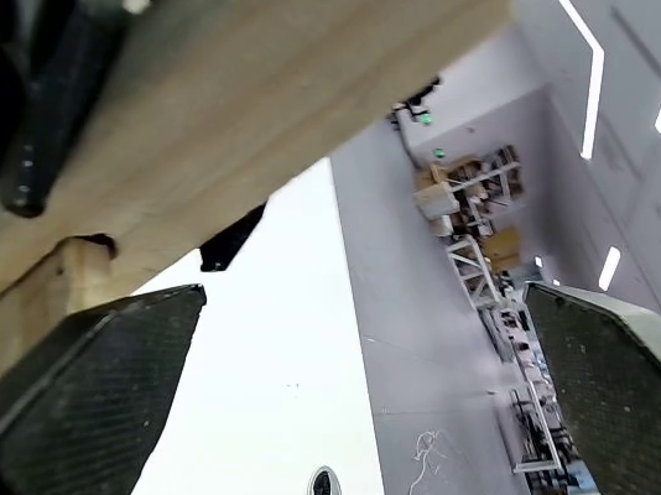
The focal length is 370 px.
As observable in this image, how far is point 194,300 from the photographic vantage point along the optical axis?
0.318 ft

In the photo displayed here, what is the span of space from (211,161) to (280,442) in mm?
268

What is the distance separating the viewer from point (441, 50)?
0.215 feet

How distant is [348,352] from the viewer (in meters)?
0.43

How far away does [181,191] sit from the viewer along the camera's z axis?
0.09 metres

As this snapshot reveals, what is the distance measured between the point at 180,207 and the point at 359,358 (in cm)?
38.9

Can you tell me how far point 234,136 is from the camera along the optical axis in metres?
0.08

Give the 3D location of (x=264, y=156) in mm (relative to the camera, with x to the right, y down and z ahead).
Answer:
(-14, -19, 83)

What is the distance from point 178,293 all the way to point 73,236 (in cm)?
3.0

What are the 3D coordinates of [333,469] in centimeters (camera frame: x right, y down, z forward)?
(0.3, 20.2, 33.0)

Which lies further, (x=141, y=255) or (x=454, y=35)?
(x=141, y=255)

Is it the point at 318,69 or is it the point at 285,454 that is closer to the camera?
the point at 318,69

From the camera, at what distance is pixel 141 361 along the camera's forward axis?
0.07 m

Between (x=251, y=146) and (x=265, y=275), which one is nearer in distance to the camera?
(x=251, y=146)

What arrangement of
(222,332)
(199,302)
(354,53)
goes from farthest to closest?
(222,332) → (199,302) → (354,53)

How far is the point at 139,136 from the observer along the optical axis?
73mm

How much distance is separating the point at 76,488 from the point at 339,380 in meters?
0.35

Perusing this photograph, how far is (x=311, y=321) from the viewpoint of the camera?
38.6 centimetres

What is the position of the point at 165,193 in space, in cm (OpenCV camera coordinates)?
(-3.7, -1.2, 8.9)

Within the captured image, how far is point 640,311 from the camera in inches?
2.50

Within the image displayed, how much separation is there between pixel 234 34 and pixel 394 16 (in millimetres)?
24

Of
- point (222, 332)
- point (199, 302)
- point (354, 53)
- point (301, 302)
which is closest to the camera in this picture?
point (354, 53)

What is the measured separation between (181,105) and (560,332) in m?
0.09
